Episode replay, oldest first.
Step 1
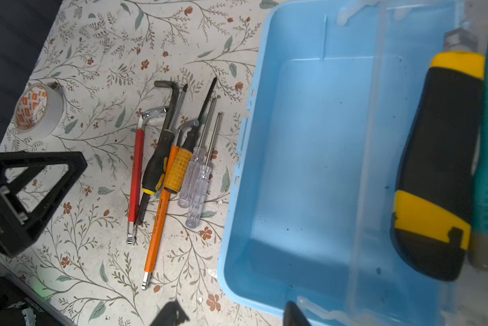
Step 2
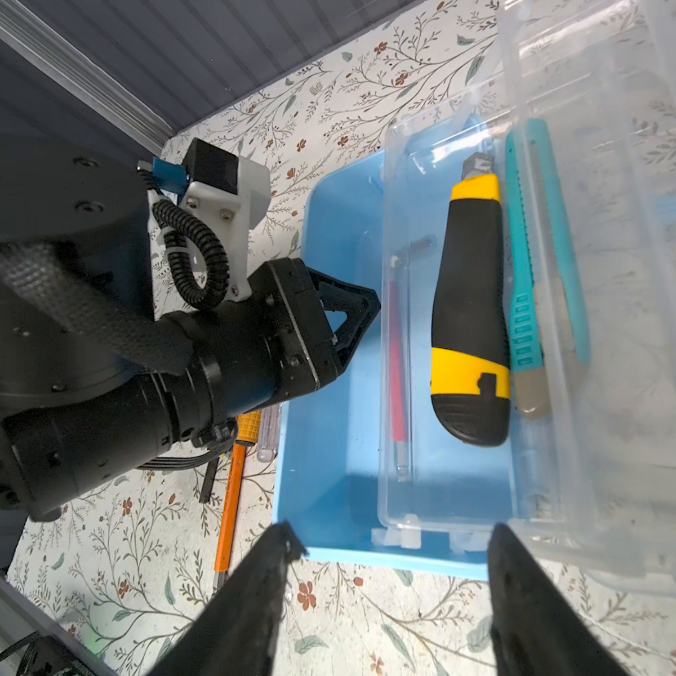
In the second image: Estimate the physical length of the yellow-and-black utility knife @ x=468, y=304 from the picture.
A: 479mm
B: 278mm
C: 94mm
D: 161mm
D

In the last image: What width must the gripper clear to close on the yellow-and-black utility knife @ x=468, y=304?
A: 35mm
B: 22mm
A

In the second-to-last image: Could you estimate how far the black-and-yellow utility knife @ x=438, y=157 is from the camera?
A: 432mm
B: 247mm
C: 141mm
C

